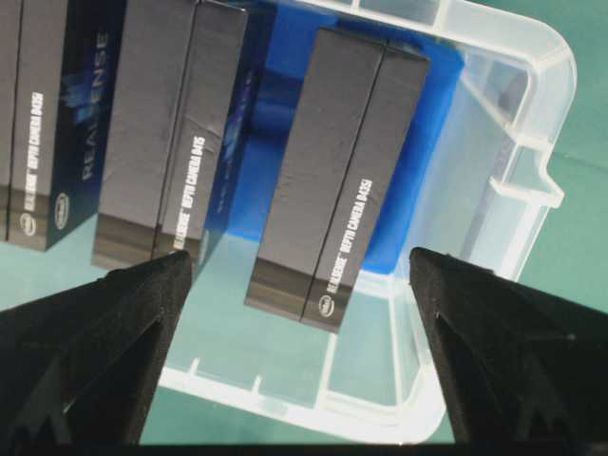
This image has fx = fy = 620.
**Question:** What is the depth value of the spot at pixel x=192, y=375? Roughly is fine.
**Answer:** about 0.29 meters

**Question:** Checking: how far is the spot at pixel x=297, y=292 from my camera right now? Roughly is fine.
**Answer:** about 0.31 meters

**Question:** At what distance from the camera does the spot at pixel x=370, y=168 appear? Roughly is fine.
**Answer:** about 0.29 meters

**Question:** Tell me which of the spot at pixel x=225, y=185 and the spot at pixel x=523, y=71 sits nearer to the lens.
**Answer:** the spot at pixel x=523, y=71

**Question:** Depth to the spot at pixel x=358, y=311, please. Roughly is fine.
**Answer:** about 0.37 meters

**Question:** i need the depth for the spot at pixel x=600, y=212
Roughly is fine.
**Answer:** about 0.39 meters

